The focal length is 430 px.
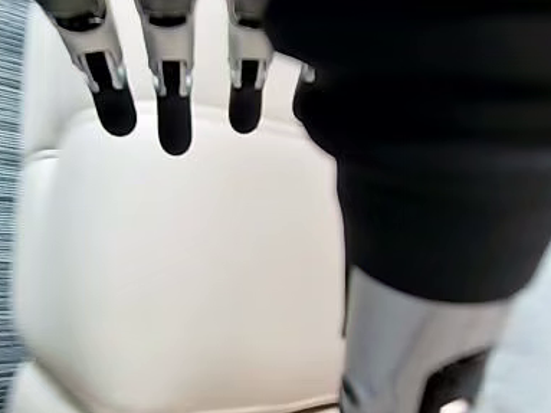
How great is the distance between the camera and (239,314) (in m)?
0.26

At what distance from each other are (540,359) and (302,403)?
7.54 inches

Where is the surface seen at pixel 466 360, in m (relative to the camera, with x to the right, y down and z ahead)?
(0.031, 0.025, 0.075)

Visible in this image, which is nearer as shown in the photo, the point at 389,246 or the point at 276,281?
the point at 389,246

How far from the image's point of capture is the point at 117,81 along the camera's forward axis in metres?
0.14

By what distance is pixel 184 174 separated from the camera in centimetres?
25.0

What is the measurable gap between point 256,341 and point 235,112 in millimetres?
156

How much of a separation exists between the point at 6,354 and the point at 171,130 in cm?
52.4

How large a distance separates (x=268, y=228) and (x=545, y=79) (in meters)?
0.23

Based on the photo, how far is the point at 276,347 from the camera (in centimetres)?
28.1

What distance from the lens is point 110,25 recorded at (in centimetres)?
11.8

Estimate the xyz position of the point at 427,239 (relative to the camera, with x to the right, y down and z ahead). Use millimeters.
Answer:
(21, 5, 64)

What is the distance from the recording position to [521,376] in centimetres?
36.0

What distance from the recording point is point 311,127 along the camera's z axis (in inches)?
2.64

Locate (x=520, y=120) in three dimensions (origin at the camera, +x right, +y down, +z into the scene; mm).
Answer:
(27, -10, 53)

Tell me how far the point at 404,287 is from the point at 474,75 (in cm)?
3.2

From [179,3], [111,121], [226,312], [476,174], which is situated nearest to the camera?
[476,174]

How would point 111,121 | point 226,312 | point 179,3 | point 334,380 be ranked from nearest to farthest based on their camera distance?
point 179,3 → point 111,121 → point 226,312 → point 334,380

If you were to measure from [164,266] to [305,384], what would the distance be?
136mm

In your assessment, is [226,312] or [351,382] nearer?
[351,382]

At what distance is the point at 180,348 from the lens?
9.51 inches

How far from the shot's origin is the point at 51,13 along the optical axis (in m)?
0.10

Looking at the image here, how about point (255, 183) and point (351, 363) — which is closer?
point (351, 363)
